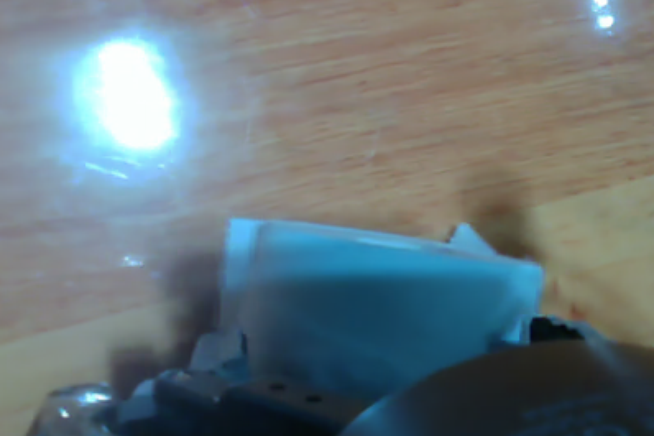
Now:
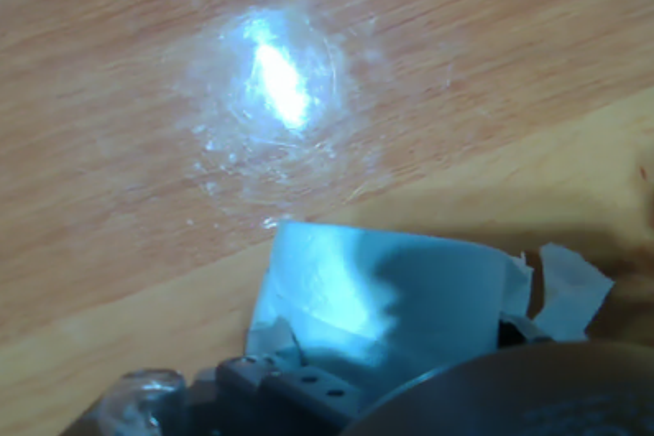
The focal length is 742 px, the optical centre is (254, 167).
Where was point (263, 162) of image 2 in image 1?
[143, 213]
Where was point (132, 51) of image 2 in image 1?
[2, 50]
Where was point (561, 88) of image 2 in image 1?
[488, 180]
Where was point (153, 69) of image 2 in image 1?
[26, 77]
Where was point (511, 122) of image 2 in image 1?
[433, 210]
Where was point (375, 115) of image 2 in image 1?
[286, 178]
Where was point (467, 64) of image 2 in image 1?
[395, 138]
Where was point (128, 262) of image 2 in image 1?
out of view
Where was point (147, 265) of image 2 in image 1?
out of view
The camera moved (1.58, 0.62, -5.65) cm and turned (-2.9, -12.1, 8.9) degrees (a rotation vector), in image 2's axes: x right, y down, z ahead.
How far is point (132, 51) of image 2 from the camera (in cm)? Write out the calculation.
Same point in image 1: (2, 50)
Lens distortion: small
Corrected for the turn = (2, 50) rotated by (2.9, 12.1, -8.9) degrees = (149, 45)
Shift in x = 149 - 132 = 17 px
Pixels from centre = 149 - 254 = -105 px
Depth = (focal length * move right - pixels from centre * move ahead) / shift = (742 * 1.58 - (-105) * (-5.65)) / 17 = (1172.36 - 593.25) / 17 = 579.11 / 17 = 34.1 cm
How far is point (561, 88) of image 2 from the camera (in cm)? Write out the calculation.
Same point in image 1: (488, 180)
Lens distortion: small
Corrected for the turn = (488, 180) rotated by (2.9, 12.1, -8.9) degrees = (672, 89)
Shift in x = 672 - 561 = 111 px
Pixels from centre = 672 - 254 = 418 px
Depth = (focal length * move right - pixels from centre * move ahead) / shift = (742 * 1.58 - 418 * (-5.65)) / 111 = (1172.36 - (-2361.7)) / 111 = 3534.06 / 111 = 31.8 cm
